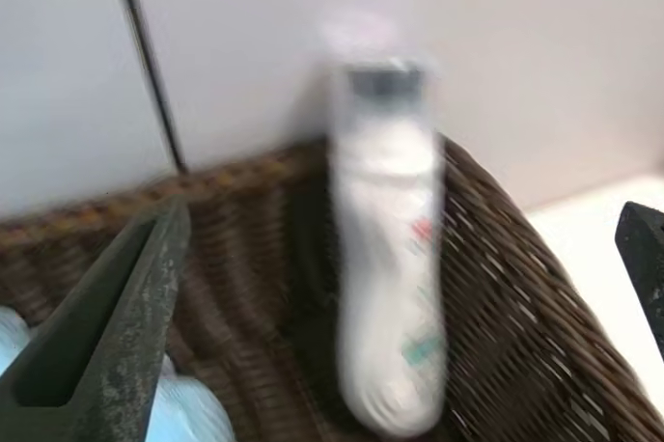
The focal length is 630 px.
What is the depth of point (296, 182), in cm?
26.0
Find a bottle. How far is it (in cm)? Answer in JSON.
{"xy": [387, 161], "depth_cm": 22.8}
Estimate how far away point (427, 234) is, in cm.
23.6
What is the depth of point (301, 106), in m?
0.250
